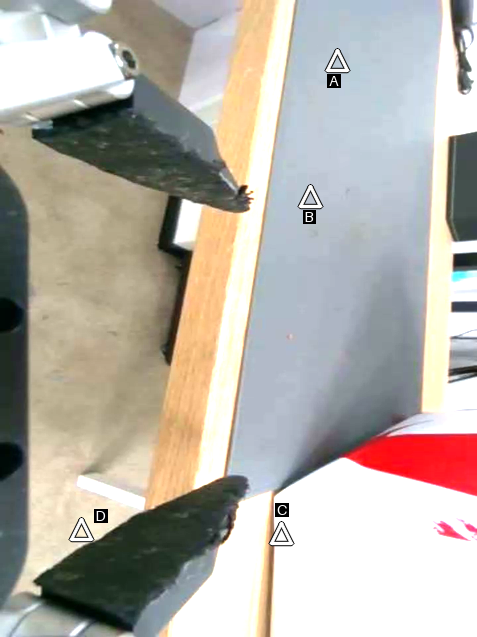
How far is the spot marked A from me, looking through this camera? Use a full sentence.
Measured from the camera, the spot marked A is 29.8 centimeters away.
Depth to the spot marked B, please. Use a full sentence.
In camera coordinates, the spot marked B has a depth of 25.6 centimeters.
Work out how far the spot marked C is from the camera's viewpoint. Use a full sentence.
In camera coordinates, the spot marked C has a depth of 20.0 centimeters.
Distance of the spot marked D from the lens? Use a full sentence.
Seen from the camera, the spot marked D lies at a depth of 103.7 centimeters.
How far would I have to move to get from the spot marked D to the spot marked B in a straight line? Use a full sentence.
A string stretched from the spot marked D to the spot marked B would measure 118.7 centimeters.
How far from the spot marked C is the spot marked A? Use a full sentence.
From the spot marked A to the spot marked C it is 39.1 centimeters.
